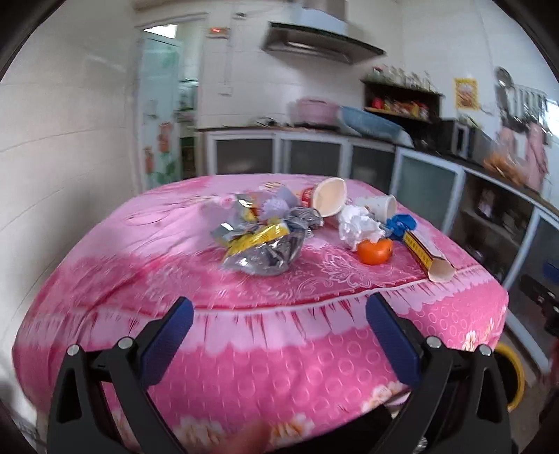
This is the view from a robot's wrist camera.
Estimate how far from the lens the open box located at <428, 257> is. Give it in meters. 0.266
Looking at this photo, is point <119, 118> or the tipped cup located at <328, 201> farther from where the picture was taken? point <119, 118>
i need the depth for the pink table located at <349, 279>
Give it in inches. 10.1
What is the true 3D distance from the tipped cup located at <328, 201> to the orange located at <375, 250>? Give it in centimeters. 12.4
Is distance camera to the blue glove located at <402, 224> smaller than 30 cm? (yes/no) no
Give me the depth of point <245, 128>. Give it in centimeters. 113.9
